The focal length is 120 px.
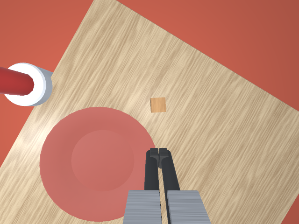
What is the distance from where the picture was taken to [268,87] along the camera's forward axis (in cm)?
111.2

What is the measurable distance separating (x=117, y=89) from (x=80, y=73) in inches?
3.50

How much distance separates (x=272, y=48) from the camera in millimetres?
1101

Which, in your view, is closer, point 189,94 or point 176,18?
point 189,94

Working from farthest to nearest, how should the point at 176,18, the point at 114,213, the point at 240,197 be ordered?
the point at 176,18, the point at 240,197, the point at 114,213

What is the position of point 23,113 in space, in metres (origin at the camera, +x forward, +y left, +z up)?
(1.046, 1.127, -0.015)

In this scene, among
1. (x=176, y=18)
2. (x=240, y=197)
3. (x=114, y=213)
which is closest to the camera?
(x=114, y=213)

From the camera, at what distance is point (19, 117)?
41.18 inches

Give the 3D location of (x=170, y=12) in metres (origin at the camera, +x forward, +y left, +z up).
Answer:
(1.060, -0.193, 0.904)

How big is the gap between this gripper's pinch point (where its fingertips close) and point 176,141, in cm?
14.5

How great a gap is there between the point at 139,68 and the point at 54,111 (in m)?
0.216

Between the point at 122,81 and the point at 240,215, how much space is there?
1.414ft

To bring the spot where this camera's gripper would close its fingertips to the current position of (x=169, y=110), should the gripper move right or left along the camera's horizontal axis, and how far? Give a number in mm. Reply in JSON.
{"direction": "right", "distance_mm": 36}

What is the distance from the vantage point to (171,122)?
27.4 centimetres

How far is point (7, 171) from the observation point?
0.265 metres

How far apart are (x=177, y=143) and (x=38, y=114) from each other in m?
0.324

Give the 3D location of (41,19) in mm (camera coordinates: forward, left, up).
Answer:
(1025, 949, 813)

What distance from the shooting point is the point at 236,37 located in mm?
1087

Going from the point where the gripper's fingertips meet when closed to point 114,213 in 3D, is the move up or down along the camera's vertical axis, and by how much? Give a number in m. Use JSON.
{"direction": "down", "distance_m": 0.171}

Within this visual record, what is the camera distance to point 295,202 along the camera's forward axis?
1159 millimetres

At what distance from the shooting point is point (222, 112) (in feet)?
0.908

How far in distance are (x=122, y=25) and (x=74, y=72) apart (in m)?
0.151

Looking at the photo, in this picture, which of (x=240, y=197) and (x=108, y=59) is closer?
(x=108, y=59)

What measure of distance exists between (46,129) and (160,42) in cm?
32.8

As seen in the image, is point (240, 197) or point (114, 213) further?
point (240, 197)

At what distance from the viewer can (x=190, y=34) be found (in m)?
1.072

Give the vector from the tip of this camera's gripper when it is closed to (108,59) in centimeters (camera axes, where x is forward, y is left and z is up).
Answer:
(12.3, 10.2, 17.0)
